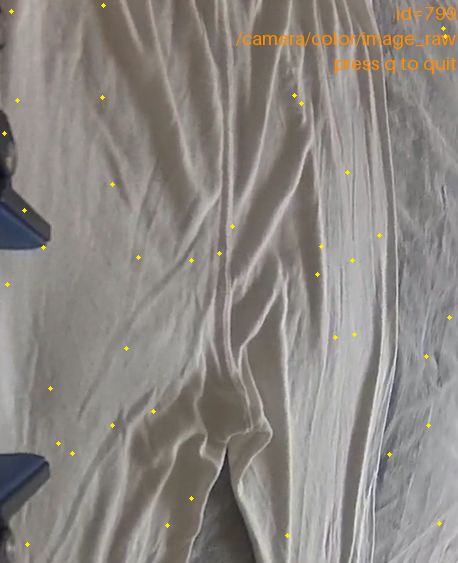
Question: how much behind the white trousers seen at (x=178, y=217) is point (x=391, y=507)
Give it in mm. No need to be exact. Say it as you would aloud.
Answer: two hundred thirty millimetres

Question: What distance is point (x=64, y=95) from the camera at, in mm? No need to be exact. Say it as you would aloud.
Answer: one hundred seventy-four millimetres

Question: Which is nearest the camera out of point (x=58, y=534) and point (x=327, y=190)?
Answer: point (x=58, y=534)

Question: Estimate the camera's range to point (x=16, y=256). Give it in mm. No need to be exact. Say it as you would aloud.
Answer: one hundred sixty-seven millimetres

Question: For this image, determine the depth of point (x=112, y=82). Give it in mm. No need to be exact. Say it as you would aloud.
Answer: one hundred eighty-seven millimetres

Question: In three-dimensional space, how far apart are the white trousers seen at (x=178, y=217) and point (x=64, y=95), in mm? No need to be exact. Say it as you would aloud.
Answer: sixty-five millimetres

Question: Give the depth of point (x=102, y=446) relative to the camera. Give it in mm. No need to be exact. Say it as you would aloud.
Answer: one hundred ninety-nine millimetres

